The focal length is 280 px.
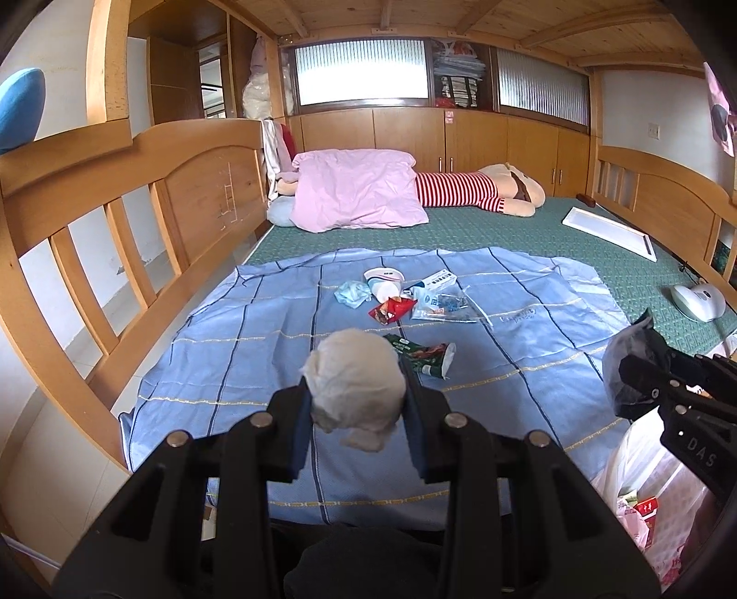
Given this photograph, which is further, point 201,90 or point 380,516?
point 201,90

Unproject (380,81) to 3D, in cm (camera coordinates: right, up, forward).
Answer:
(13.0, 120.3, 123.3)

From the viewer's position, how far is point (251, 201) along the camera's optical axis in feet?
3.254

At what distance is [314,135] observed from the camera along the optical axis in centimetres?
135.3

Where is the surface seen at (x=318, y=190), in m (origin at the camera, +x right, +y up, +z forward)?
(-0.141, 0.393, 0.986)

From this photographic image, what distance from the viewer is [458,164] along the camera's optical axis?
1397mm

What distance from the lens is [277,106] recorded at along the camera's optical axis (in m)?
1.215

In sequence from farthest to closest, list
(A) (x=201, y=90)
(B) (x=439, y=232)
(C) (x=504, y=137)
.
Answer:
(A) (x=201, y=90)
(C) (x=504, y=137)
(B) (x=439, y=232)

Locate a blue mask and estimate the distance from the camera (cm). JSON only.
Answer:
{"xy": [353, 293], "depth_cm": 58.7}

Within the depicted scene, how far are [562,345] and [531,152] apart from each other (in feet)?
4.772

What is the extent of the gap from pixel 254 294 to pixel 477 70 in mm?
1816

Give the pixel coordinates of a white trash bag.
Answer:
(645,484)

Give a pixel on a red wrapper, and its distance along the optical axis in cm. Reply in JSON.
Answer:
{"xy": [392, 310], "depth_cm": 53.9}

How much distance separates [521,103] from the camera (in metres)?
1.181

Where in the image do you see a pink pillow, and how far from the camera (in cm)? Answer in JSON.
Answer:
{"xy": [359, 189], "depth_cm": 101.2}

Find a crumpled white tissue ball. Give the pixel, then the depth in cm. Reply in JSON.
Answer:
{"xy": [355, 383], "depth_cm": 9.2}

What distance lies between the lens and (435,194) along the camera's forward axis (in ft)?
3.727

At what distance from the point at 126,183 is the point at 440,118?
4.831 feet

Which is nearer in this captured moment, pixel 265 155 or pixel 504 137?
pixel 265 155

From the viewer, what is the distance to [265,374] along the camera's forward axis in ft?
1.471

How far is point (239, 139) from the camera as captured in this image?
0.833 m

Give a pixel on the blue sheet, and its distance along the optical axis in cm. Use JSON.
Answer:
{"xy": [231, 360], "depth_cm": 48.0}

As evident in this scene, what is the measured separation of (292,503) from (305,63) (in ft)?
5.983
